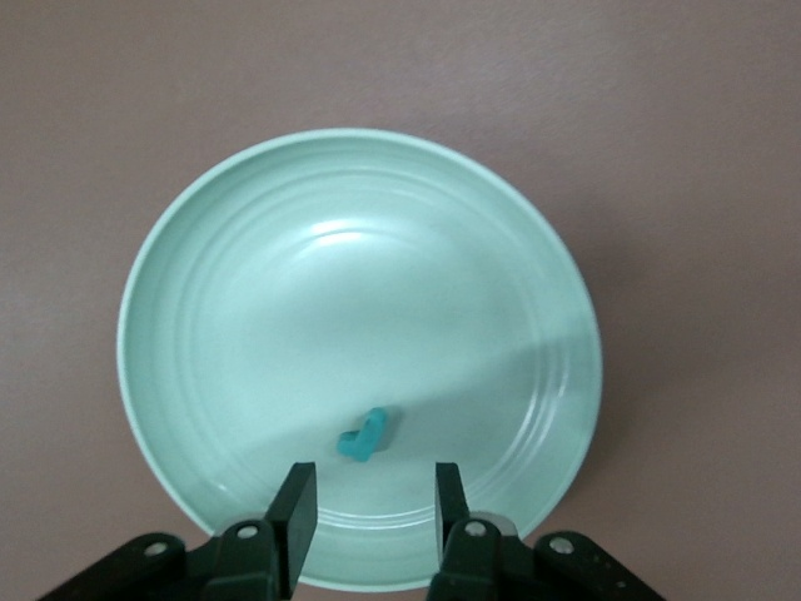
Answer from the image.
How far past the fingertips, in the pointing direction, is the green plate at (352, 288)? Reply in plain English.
About 2.0 inches along the axis.
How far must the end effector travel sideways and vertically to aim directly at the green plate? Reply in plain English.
About 0.5 inches to the left and 2.6 inches up.
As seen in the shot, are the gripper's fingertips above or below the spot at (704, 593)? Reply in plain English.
The gripper's fingertips appear above the spot at (704, 593) in the shot.
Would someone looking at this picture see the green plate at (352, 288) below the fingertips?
No.
